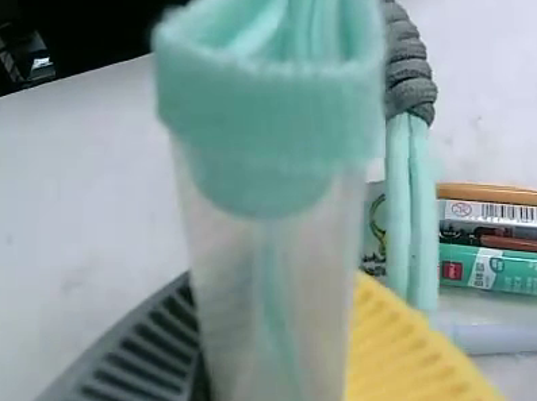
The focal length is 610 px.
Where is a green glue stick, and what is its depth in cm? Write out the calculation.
Position in the image: (480, 268)
Opposite edges: (502, 291), (507, 250)
Span in pixels = √((507 − 502)² + (291 − 250)²) = 41 px
Physical span ≈ 2.0 cm
Depth = focal length × physical span / span in pixels = 610 × 2.0 / 41 = 29.8 cm
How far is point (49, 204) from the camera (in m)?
0.403
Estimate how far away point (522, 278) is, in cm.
29.4
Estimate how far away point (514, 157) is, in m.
0.382
